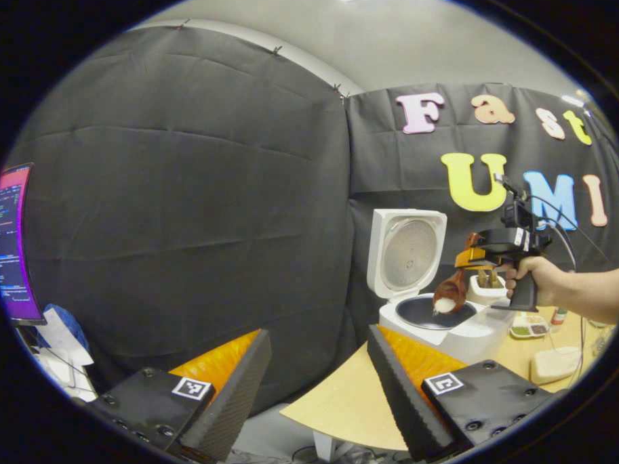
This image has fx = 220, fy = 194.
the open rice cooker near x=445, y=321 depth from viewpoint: 377mm
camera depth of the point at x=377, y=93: 1104mm
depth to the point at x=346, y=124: 1202mm
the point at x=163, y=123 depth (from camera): 494mm
